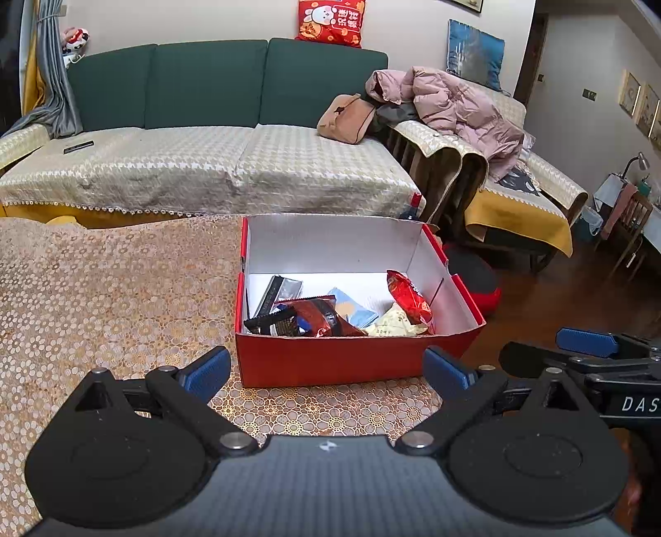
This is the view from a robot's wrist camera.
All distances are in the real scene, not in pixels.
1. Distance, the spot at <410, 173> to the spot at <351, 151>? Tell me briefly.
My estimate is 25 cm.
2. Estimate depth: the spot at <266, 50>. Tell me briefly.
I'd say 121 cm.
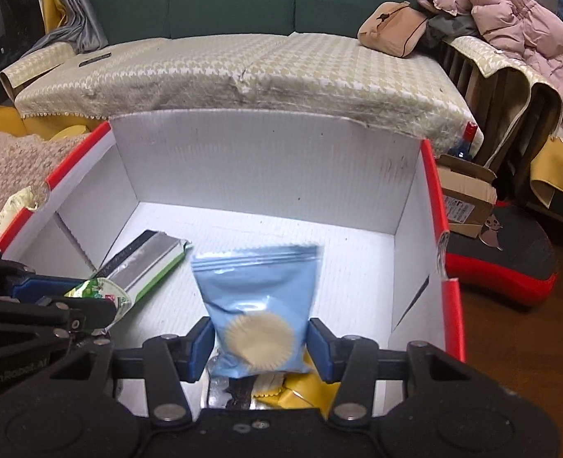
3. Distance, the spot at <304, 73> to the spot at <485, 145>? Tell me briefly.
My estimate is 57 cm.
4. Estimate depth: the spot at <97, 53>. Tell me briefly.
I'd say 118 cm.
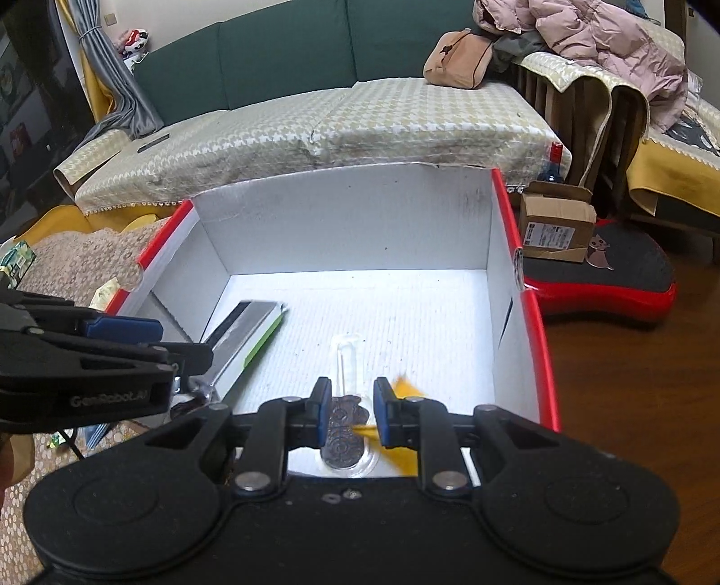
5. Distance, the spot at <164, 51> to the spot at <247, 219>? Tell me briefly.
My estimate is 173 cm.
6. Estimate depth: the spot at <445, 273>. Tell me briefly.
I'd say 30 cm.
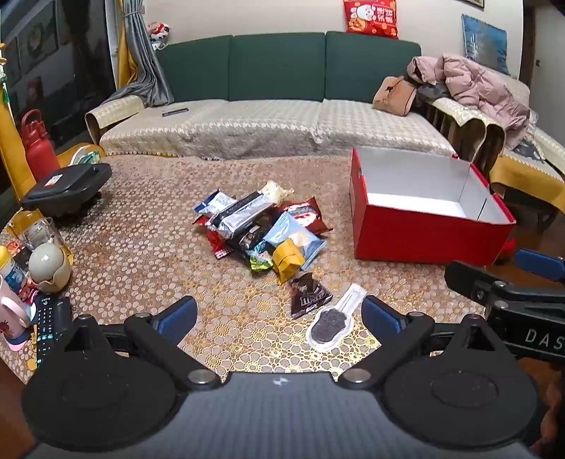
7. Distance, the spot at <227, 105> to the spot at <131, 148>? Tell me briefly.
My estimate is 61 cm.
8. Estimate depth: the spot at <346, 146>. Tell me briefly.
I'd say 106 cm.
